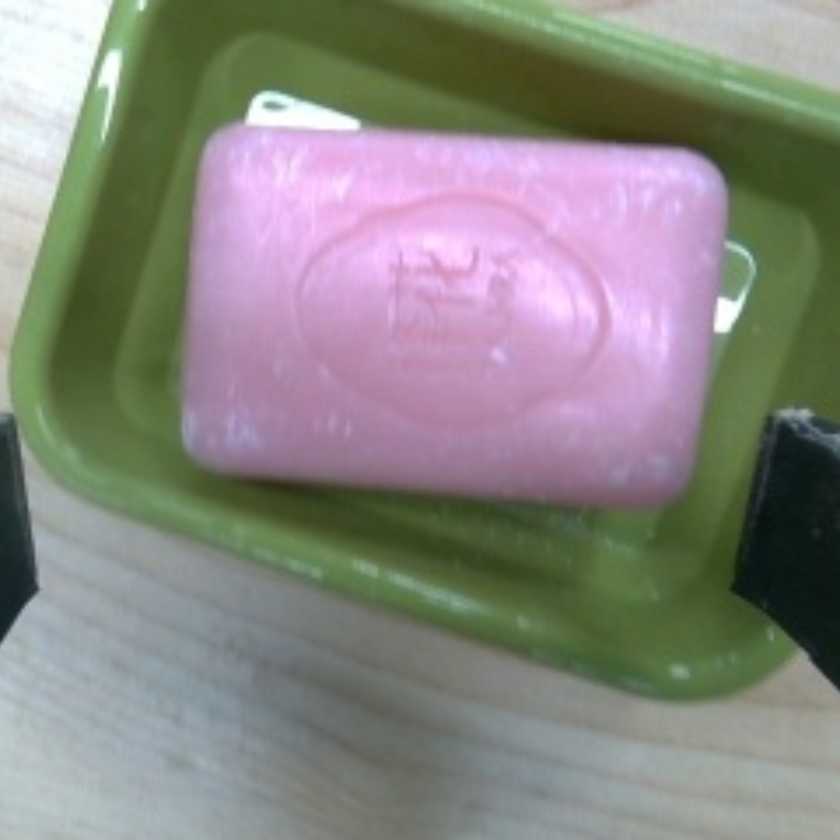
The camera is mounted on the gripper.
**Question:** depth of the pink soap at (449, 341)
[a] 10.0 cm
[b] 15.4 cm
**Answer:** [a] 10.0 cm

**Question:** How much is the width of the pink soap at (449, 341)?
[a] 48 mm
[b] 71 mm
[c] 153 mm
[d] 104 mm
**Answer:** [a] 48 mm

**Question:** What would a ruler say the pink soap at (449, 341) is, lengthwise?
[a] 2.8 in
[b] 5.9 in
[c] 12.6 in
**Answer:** [a] 2.8 in

